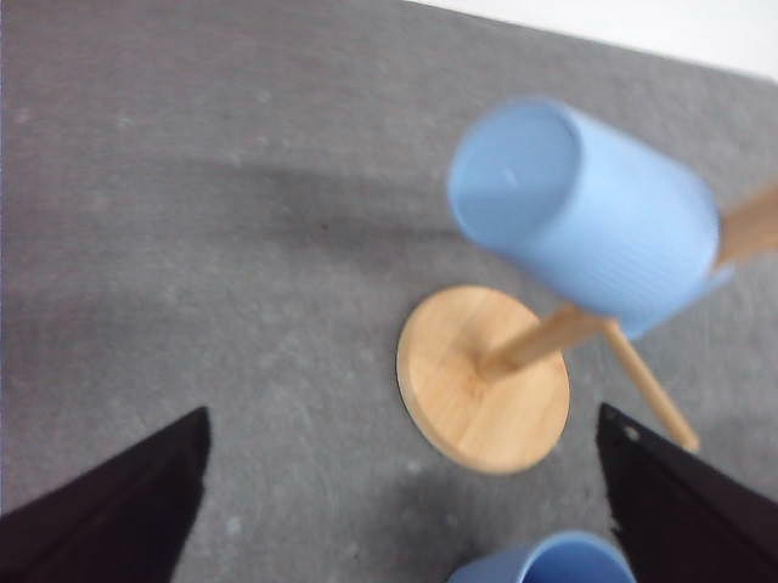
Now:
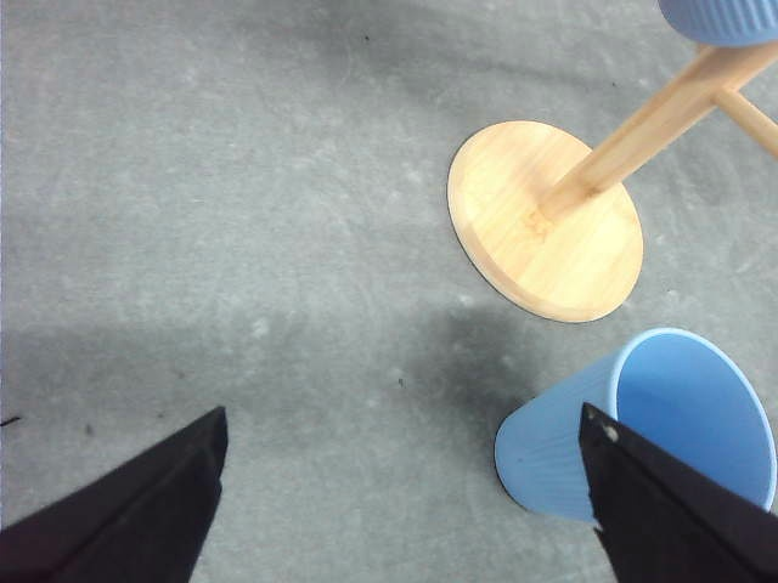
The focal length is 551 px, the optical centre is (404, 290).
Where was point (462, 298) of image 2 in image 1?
[410, 465]
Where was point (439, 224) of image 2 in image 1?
[389, 396]
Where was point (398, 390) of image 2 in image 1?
[354, 565]
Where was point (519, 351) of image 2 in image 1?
[461, 510]
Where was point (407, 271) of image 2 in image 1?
[361, 448]
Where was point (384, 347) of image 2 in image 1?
[342, 526]
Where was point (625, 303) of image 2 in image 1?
[555, 447]
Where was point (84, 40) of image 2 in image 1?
[78, 276]
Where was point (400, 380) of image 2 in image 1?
[356, 556]
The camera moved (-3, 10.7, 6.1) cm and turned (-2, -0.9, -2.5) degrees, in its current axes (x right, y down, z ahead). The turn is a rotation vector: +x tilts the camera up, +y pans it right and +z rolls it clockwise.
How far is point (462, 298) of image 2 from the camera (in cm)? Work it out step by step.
Same point in image 1: (410, 465)
Lens distortion: small
With the camera's turn undone = (410, 465) rotated by (2, 0.9, 2.5) degrees = (411, 444)
Shift in y = 444 - 298 = 146 px
Pixels from centre = 444 - 290 = 154 px
Depth = (focal length * move down - pixels from centre * move ahead) / shift = (551 * 10.7 - 154 * 6.1) / 146 = (5895.7 - 939.4) / 146 = 4956.3 / 146 = 33.9 cm
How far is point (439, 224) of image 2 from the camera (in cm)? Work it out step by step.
Same point in image 1: (389, 396)
Lens distortion: small
With the camera's turn undone = (389, 396) rotated by (2, 0.9, 2.5) degrees = (394, 376)
Shift in y = 376 - 224 = 152 px
Pixels from centre = 376 - 290 = 86 px
Depth = (focal length * move down - pixels from centre * move ahead) / shift = (551 * 10.7 - 86 * 6.1) / 152 = (5895.7 - 524.6) / 152 = 5371.1 / 152 = 35.3 cm
